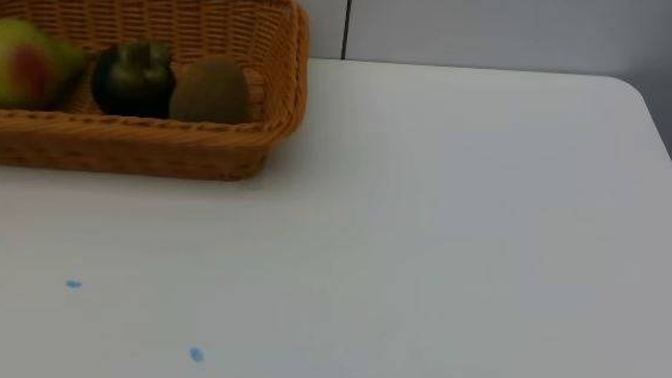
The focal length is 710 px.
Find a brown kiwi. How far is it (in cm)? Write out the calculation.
Location: (211, 93)
Edges: (175, 90), (247, 90)
Size in the image = 247 - 175 = 72 px
Physical size ≈ 5.7 cm
Distance = focal length * physical size / size in the image = 710 * 5.7 / 72 = 56.2 cm
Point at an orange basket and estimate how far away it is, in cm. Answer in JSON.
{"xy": [258, 27], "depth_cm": 65.2}
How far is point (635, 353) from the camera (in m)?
0.49
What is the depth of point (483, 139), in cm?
64.8
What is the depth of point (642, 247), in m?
0.56
